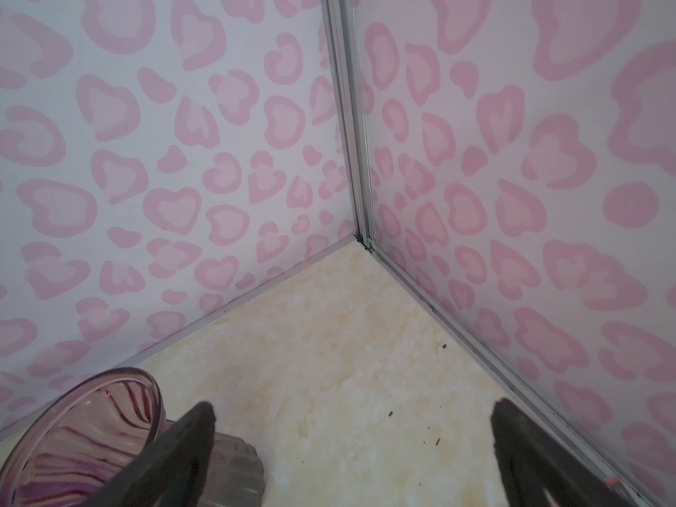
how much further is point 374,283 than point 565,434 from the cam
Around 16.1 centimeters, I think.
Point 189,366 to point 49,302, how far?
They're about 19.8 centimeters apart.
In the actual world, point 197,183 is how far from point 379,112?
roughly 28.7 centimeters
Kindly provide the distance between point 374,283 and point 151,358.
roughly 38.7 centimeters
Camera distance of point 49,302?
It's about 40.8 centimeters away.
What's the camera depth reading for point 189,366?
It's about 46.0 centimeters away.
